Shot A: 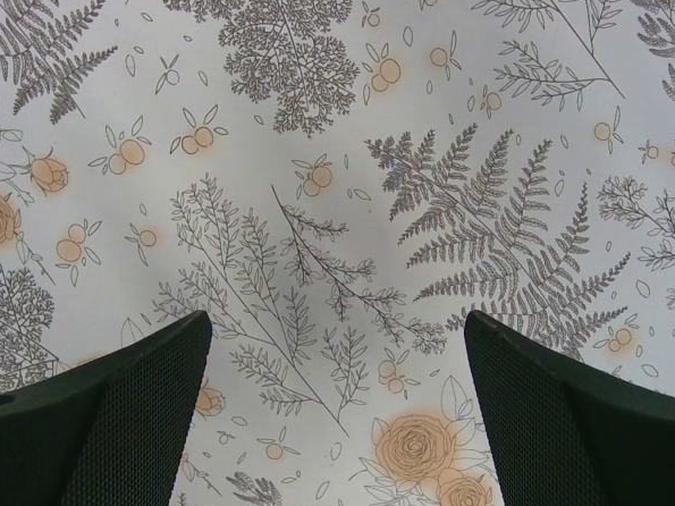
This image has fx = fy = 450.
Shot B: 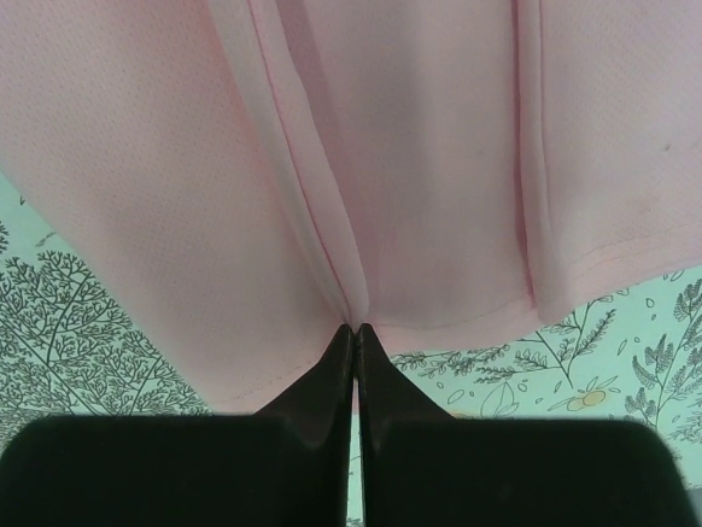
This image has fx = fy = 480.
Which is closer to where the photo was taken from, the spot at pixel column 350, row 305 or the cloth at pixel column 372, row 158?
the cloth at pixel column 372, row 158
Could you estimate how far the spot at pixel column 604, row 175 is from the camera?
approximately 5.3 inches
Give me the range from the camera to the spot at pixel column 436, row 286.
approximately 6.1 inches
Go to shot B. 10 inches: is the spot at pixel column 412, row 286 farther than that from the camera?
no
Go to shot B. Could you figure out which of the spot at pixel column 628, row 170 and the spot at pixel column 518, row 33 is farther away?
the spot at pixel column 628, row 170
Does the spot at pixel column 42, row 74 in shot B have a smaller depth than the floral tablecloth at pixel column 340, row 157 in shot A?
yes
